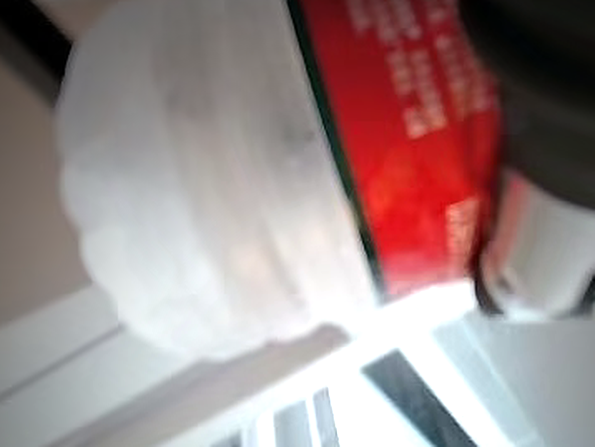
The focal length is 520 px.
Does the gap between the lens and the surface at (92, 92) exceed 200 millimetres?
no
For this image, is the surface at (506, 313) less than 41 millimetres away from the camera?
no
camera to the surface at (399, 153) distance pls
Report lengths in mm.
85 millimetres
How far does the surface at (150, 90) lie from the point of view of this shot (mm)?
91 millimetres
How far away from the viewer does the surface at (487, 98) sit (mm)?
83 millimetres
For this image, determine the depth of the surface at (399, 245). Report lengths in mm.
92 millimetres
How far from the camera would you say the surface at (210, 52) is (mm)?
91 millimetres
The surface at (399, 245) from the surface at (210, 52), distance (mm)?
47 millimetres
